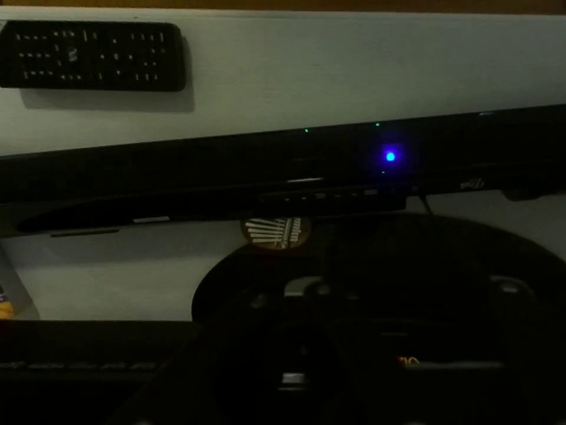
Question: How far from the surface at <410, 133> is the surface at <115, 334> in meters?
Answer: 0.320 m

Question: Compute the depth of the surface at <183, 183> in camera coordinates. (Unit: meters)
Answer: 0.350 m

Question: From where this photo was taken, how far away is the speaker seen at <211, 169> in meters?
Answer: 0.355 m

Question: What's the distance from my viewpoint to the surface at <464, 240> in meters?
Answer: 0.400 m

Question: What distance is the surface at <410, 133> from the camera at in meters?
Answer: 0.341 m

Question: What distance is the surface at <115, 334> from the camera at in meters?
Answer: 0.412 m

Question: How far away does the surface at <363, 81> sit from the point where this was shot in meters?
Answer: 0.380 m

